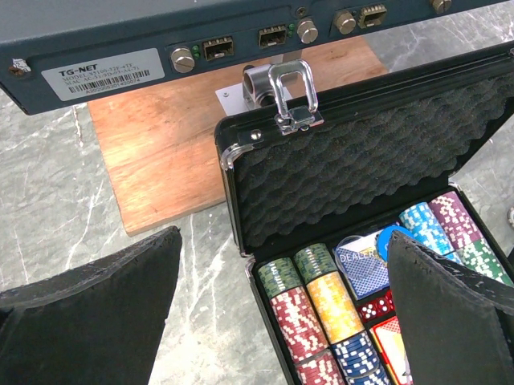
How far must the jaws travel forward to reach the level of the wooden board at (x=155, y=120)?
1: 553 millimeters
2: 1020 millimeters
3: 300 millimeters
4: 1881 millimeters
3: 300 millimeters
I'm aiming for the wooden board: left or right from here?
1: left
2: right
1: left
